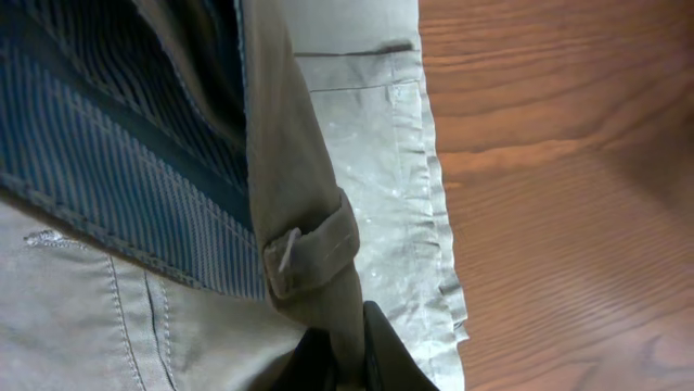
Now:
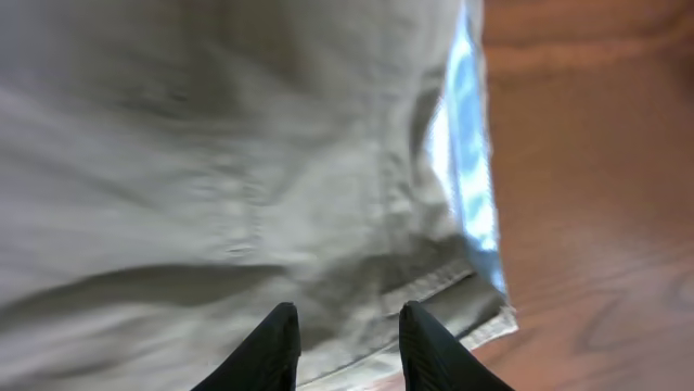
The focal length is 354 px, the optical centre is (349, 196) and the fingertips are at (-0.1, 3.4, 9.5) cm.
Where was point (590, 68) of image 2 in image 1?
[537, 164]
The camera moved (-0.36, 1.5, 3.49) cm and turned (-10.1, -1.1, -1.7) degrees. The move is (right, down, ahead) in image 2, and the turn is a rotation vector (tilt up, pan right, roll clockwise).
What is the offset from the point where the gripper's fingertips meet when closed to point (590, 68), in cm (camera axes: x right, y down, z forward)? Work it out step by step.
Match in image 1: (537, 164)
Lens distortion: small
Without the rotation = (537, 164) rotated by (10.1, 1.1, 1.7) degrees = (554, 105)
Shift in y = 105 - 68 = 37 px
Pixels from centre = 105 - 196 = -91 px
Depth = (focal length * move down - pixels from centre * move ahead) / shift = (354 * 1.5 - (-91) * 3.49) / 37 = (531 - (-317.59)) / 37 = 848.59 / 37 = 22.9 cm
Right of the camera: about 15.9 cm
Down from the camera: about -8.4 cm
Offset = (right, down, depth) - fingertips = (15.9, -8.4, 22.9) - (-0.1, 3.4, 9.5) = (16.0, -11.8, 13.4) cm
Would the fingertips close on that exact spot? no
